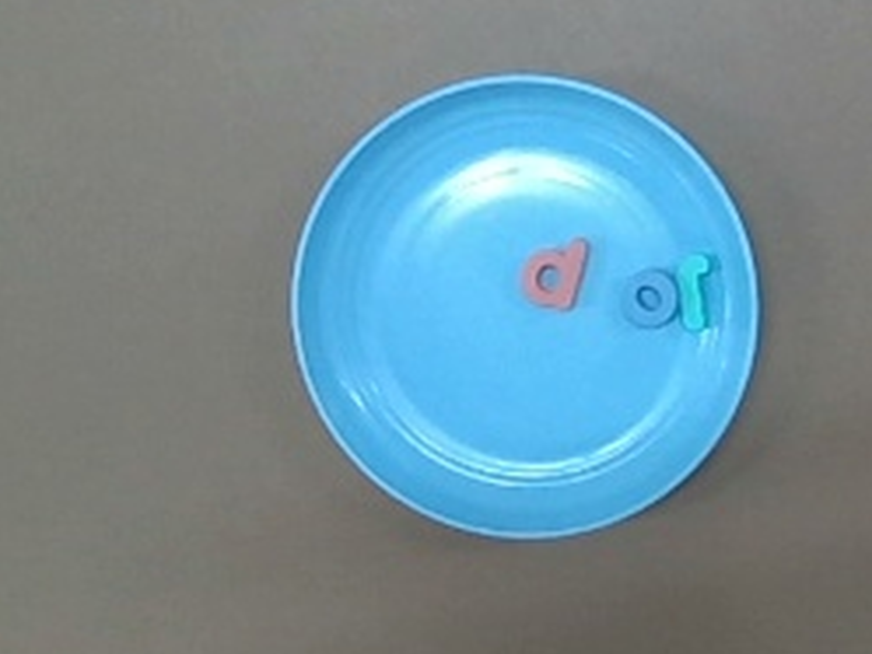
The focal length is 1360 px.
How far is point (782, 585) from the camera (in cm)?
60.5
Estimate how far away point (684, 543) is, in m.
0.60
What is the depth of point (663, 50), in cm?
57.9
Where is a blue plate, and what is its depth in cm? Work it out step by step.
Location: (523, 379)
Opposite edges: (361, 142), (690, 471)
Size in pixels = √((690 − 361)² + (471 − 142)²) = 465 px
Real size ≈ 19.7 cm
Distance from the camera = focal length × real size ÷ size in pixels = 1360 × 19.7 ÷ 465 = 57.6 cm
